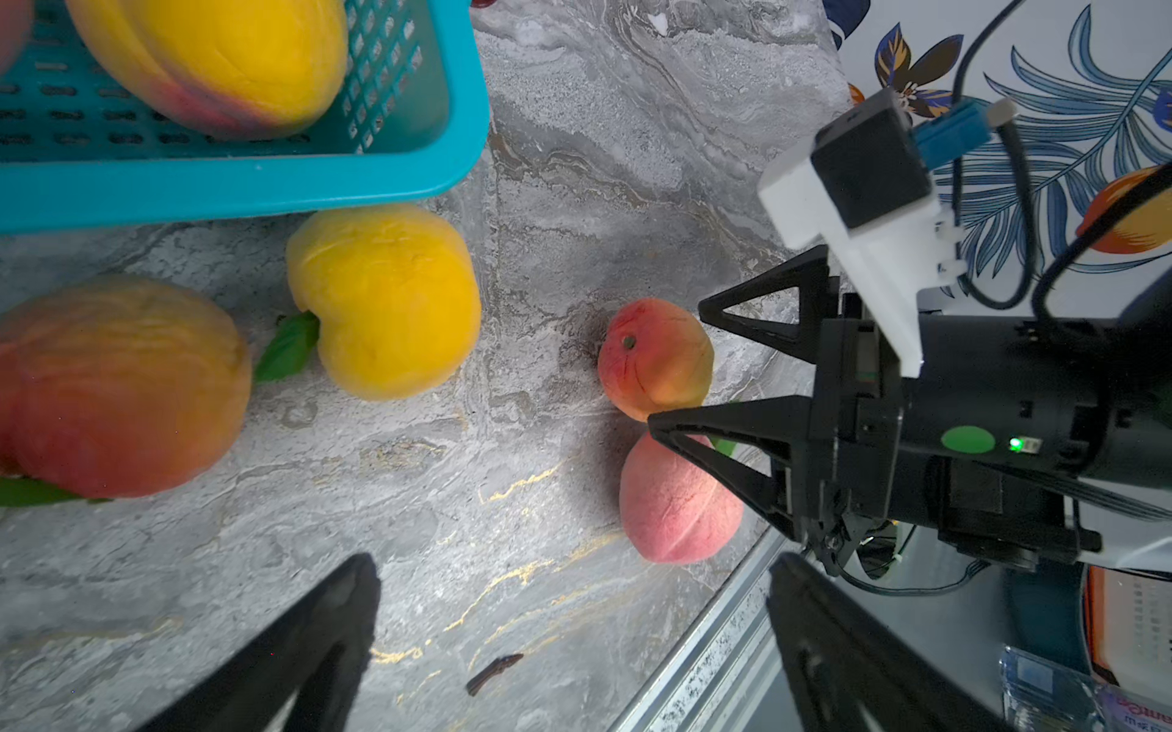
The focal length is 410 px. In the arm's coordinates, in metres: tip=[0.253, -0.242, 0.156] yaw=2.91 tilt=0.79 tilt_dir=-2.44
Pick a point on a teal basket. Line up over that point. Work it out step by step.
Teal basket: at (409, 113)
Going straight down, the gripper lands at: (438, 482)
Offset right in the image ≈ -0.033 m
Offset up in the image ≈ 0.139 m
Image right, in the arm's axes = (cos(yaw), sin(yaw)) = (cos(2.91), sin(2.91)) = (-0.973, 0.230)
Image up, in the arm's axes = (-sin(yaw), cos(yaw)) = (-0.230, -0.973)
Move = offset right · image right + offset up · image up = -0.033 · (-0.973, 0.230) + 0.139 · (-0.230, -0.973) = (0.000, -0.143) m
Goal = tip + move = (0.253, -0.242) + (0.000, -0.143) = (0.253, -0.385) m
Length of the move = √(0.000² + (-0.143)²) = 0.143 m
Lined up already (within 0.02 m)? 0.143 ≥ 0.02, so no
